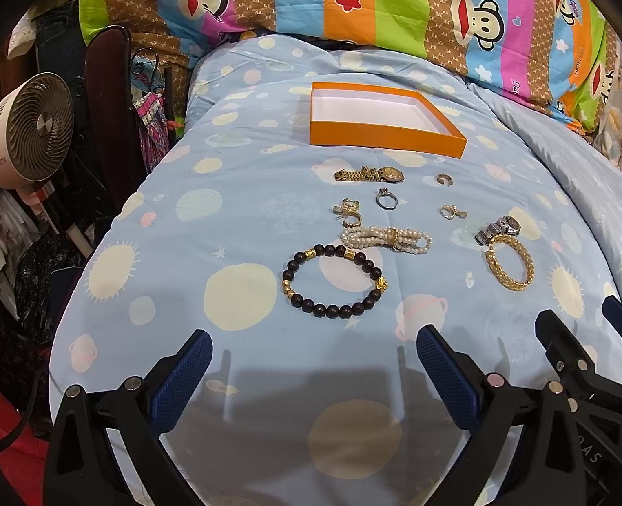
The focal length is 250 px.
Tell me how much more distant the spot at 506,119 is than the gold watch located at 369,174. Close to 155 millimetres.
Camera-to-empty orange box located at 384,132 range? It's roughly 264 millimetres from the lens.
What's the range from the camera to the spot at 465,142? The camera is 259 millimetres from the spot at 465,142.
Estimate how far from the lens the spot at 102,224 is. 578 millimetres, roughly.
